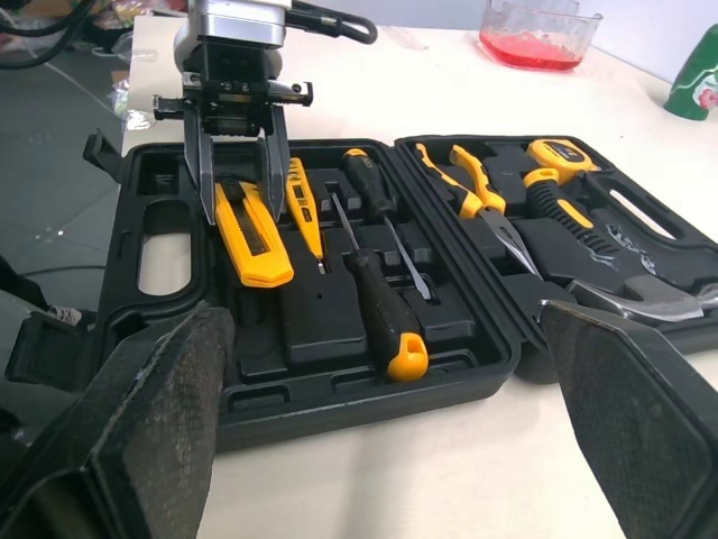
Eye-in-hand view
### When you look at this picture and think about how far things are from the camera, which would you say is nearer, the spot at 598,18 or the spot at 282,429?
the spot at 282,429

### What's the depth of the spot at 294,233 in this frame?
around 26.8 cm

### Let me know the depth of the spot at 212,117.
around 24.9 cm

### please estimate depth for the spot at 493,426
around 19.8 cm

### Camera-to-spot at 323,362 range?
around 20.7 cm

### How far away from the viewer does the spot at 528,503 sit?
around 17.4 cm

